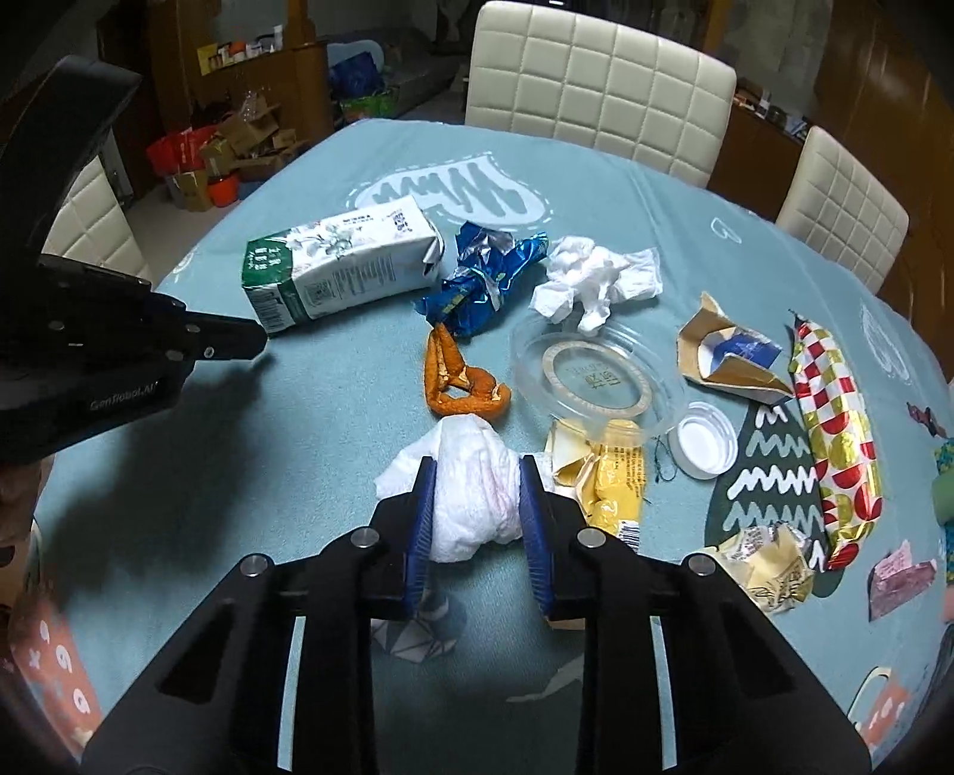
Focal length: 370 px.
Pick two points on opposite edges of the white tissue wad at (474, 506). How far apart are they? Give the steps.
Physical size ~ 4.7 cm
Opposite edges: (417, 440), (506, 543)
Size in pixels = sqrt((506 - 417)**2 + (543 - 440)**2) = 136 px
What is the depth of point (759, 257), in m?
0.290
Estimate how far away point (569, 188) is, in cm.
30.1
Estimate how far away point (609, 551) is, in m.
0.071
